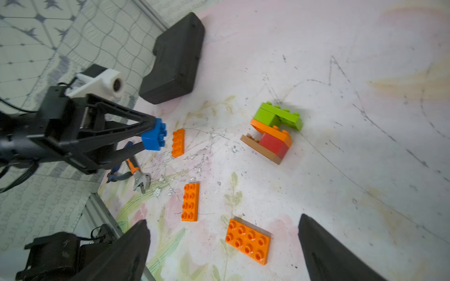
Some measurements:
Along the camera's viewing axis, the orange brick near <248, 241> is 8.7 in out.
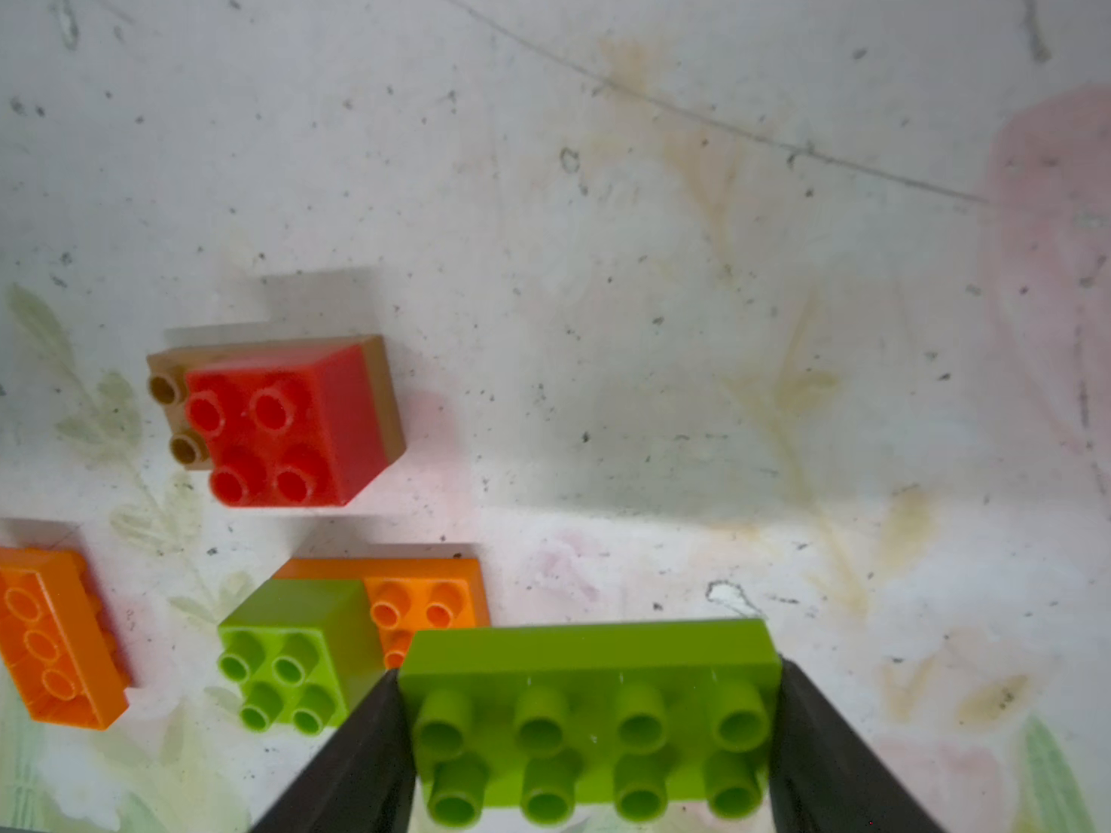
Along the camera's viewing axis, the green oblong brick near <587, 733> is 3.4 in out.
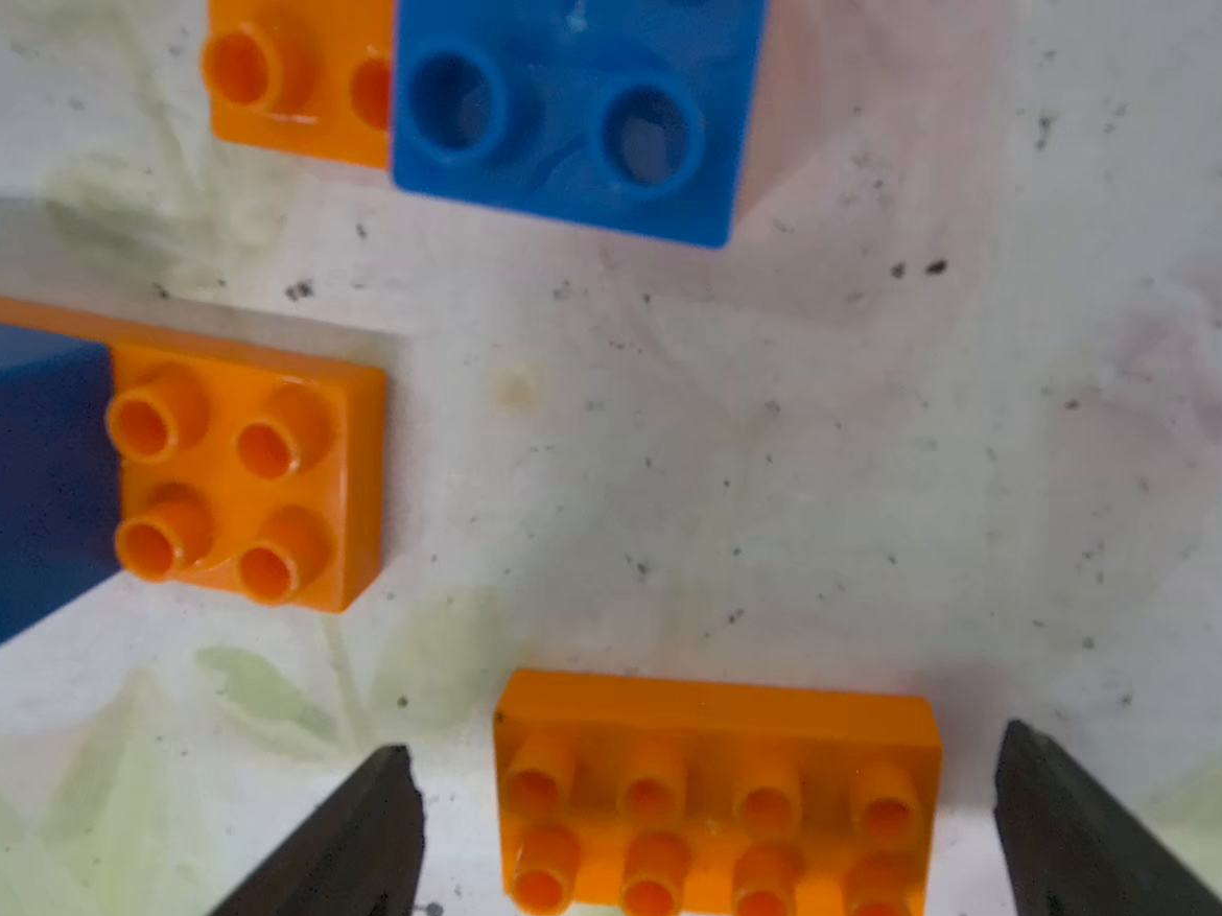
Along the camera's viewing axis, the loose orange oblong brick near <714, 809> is 4.0 in out.
